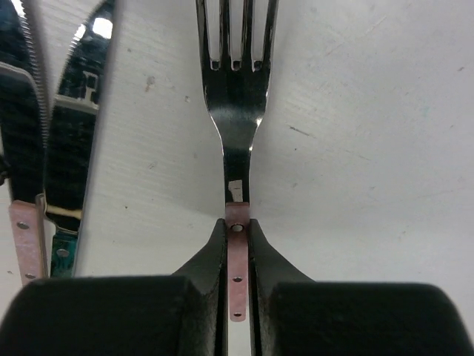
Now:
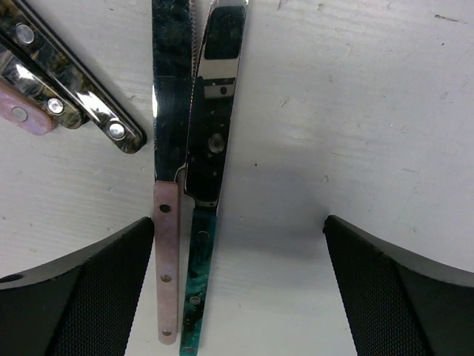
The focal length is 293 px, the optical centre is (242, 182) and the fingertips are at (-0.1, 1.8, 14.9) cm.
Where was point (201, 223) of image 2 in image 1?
[61, 243]
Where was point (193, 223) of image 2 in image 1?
[54, 241]
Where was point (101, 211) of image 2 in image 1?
out of view
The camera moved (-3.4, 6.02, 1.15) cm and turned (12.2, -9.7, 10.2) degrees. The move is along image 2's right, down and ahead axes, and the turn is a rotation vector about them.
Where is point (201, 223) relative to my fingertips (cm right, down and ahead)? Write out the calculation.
In image 1: (61, 243)
Lens distortion: small
With the camera's turn undone = (61, 243) rotated by (-12.2, 9.7, -10.2) degrees = (131, 331)
Parallax in y = 331 - 223 = 108 px
Pixels from centre = 331 - 182 = 149 px
Depth = (focal length * move down - pixels from centre * move ahead) / parallax = (293 * 6.02 - 149 * 1.15) / 108 = (1763.86 - 171.35) / 108 = 1592.51 / 108 = 14.7 cm
Right of the camera = (x - centre x) * depth / focal length = (201 - 242) * 14.7 / 293 = -2.1 cm
Down from the camera = (y - centre y) * depth / focal length = (223 - 182) * 14.7 / 293 = 2.1 cm
Offset = (right, down, depth) - fingertips = (-2.1, 2.1, 14.7) - (-0.1, 1.8, 14.9) = (-2.0, 0.3, -0.2) cm
Between the fingers? yes
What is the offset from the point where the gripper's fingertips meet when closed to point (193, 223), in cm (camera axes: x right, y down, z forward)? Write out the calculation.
In image 1: (54, 241)
Lens distortion: small
With the camera's turn undone = (54, 241) rotated by (-12.2, 9.7, -10.2) degrees = (125, 330)
Parallax in y = 330 - 223 = 107 px
Pixels from centre = 330 - 182 = 148 px
Depth = (focal length * move down - pixels from centre * move ahead) / parallax = (293 * 6.02 - 148 * 1.15) / 107 = (1763.86 - 170.2) / 107 = 1593.66 / 107 = 14.9 cm
Right of the camera = (x - centre x) * depth / focal length = (193 - 242) * 14.9 / 293 = -2.5 cm
Down from the camera = (y - centre y) * depth / focal length = (223 - 182) * 14.9 / 293 = 2.1 cm
Offset = (right, down, depth) - fingertips = (-2.5, 2.1, 14.9) - (-0.1, 1.8, 14.9) = (-2.4, 0.3, 0.0) cm
Between the fingers? maybe
